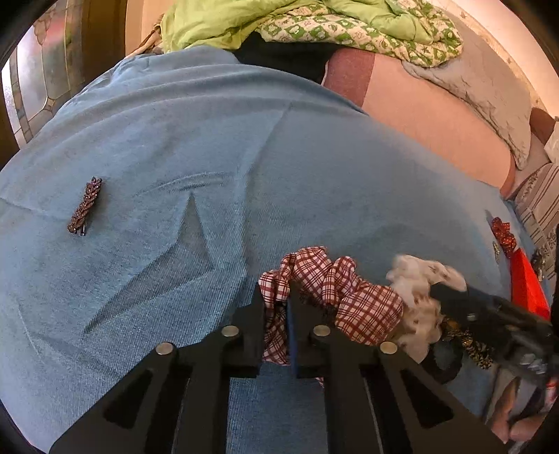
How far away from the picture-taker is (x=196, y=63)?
12.66 inches

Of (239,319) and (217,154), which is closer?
(239,319)

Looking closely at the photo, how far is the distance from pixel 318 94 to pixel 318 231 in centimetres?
35.9

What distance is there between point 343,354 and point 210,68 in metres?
0.444

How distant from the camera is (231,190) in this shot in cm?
17.5

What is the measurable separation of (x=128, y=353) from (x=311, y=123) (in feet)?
1.121

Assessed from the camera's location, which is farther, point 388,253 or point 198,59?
point 198,59

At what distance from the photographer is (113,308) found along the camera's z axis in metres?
0.097

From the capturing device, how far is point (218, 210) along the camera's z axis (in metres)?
0.160

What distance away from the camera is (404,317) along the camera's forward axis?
0.324ft

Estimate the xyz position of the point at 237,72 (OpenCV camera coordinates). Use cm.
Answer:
(-7.5, -29.3, 30.6)

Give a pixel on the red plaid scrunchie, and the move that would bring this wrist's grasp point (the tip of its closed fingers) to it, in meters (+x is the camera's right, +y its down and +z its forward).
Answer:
(335,293), offset (0.031, -0.002, -0.019)

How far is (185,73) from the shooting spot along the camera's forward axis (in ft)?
0.919

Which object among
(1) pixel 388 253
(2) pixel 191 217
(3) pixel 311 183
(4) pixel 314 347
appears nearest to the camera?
(4) pixel 314 347

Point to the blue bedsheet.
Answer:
(314, 168)

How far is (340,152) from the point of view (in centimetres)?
25.8

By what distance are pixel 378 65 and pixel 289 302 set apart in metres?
0.573

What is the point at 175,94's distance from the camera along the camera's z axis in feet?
0.809

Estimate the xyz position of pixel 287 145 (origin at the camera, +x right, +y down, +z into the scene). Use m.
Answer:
(0.011, -0.102, 0.236)
